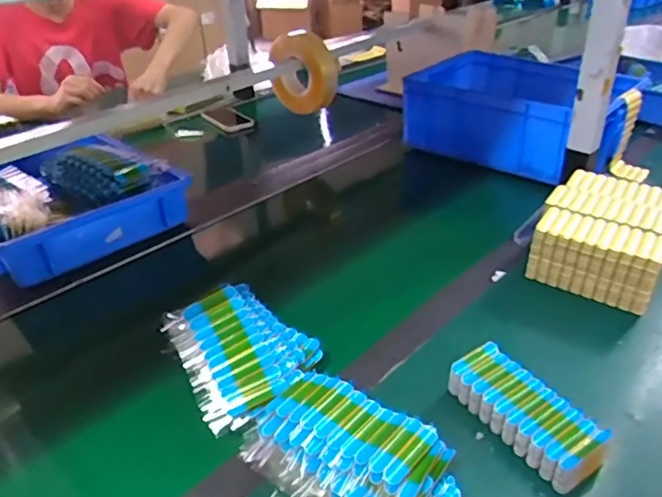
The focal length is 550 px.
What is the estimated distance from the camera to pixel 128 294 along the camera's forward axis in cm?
93.5

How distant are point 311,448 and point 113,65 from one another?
1596mm

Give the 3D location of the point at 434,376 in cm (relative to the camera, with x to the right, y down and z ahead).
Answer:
(11.9, 14.7, 62.5)

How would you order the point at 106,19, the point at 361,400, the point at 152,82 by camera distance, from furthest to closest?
the point at 106,19 → the point at 152,82 → the point at 361,400

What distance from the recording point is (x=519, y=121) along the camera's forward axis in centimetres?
102.2

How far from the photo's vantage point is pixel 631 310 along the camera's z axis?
0.70 metres

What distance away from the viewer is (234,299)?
0.63 meters

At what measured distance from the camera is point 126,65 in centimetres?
174.4

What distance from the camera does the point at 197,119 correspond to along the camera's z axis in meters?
1.43

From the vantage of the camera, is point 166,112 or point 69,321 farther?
point 166,112

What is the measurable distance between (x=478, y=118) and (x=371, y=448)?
2.594 feet

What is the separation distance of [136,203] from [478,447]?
0.60 meters

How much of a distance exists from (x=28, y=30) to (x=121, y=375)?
3.714 ft

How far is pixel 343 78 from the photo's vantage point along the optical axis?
5.987ft

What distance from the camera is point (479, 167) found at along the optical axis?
1.14 meters

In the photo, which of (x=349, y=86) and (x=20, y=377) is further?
(x=349, y=86)

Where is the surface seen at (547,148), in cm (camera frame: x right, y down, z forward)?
(40.8, -18.9, 101.1)

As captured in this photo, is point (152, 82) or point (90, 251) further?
point (152, 82)

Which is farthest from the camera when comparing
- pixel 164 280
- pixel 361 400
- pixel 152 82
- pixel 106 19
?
pixel 106 19

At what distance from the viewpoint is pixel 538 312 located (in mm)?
713

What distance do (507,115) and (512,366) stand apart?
614 millimetres

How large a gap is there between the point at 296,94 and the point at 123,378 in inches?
25.33

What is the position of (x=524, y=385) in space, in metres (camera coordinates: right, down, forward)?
(0.199, 0.141, 0.552)
